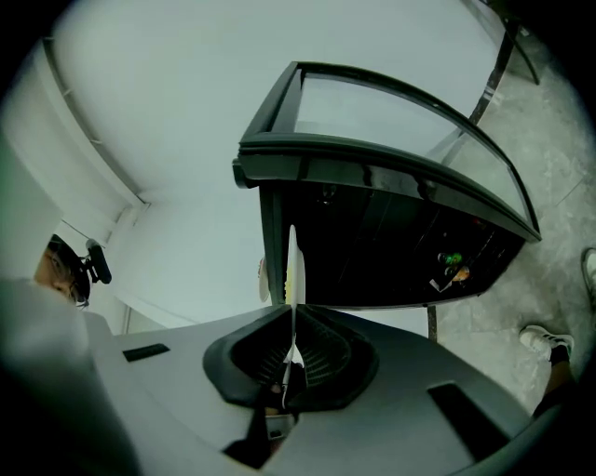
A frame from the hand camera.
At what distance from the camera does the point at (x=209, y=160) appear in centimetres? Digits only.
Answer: 78.0
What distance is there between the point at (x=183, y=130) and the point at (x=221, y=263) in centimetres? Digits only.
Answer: 86.6
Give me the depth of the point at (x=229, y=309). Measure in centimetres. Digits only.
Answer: 71.1
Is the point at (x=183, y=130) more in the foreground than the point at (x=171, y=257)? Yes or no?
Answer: yes
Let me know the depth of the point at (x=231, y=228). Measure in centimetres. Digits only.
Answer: 94.3
